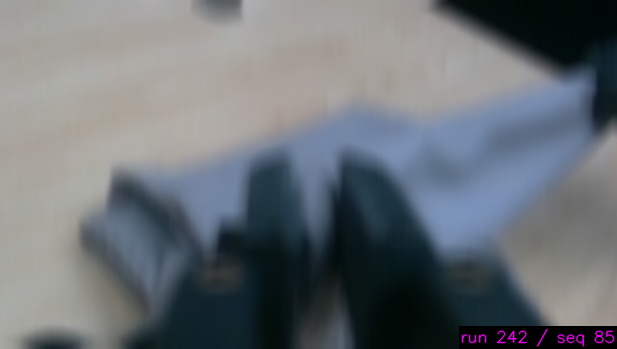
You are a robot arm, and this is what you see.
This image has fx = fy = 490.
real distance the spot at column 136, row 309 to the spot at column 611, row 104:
0.224 meters
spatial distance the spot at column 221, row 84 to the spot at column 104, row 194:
0.136 meters
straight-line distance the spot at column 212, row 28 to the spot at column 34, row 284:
0.276 meters
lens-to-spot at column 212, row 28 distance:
0.415 meters
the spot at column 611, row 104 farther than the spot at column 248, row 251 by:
0.144 meters
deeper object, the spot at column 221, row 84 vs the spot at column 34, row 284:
The spot at column 221, row 84
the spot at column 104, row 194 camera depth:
0.250 meters
